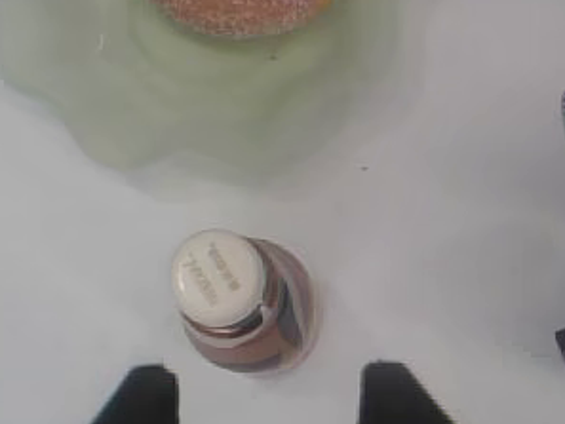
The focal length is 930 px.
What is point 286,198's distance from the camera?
48.3 cm

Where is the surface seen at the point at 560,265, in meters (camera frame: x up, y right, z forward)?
(-0.026, 0.135, 0.465)

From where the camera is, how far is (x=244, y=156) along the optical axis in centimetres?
46.1

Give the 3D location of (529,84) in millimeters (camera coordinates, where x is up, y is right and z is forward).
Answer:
(66, 127, 485)

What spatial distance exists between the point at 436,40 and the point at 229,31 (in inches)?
4.39

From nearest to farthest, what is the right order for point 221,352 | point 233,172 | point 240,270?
point 240,270
point 221,352
point 233,172

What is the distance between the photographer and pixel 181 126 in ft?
1.556

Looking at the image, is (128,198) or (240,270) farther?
(128,198)

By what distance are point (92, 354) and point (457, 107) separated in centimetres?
22.6

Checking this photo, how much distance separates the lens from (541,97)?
0.483 m

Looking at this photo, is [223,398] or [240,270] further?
[223,398]

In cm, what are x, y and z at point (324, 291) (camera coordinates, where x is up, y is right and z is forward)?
(-4.0, 2.1, 47.2)

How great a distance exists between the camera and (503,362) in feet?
1.501

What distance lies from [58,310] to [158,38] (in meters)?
0.155

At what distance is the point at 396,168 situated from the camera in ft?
1.581

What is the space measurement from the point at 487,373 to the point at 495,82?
0.148 metres

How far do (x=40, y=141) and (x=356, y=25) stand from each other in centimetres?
17.9

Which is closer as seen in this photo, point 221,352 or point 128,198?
point 221,352

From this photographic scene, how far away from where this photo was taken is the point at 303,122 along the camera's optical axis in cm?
46.3

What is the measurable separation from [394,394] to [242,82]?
39.7 centimetres

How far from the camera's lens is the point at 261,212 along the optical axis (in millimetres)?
483

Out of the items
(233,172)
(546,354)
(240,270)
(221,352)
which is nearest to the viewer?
(240,270)

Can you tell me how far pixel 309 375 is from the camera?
464mm
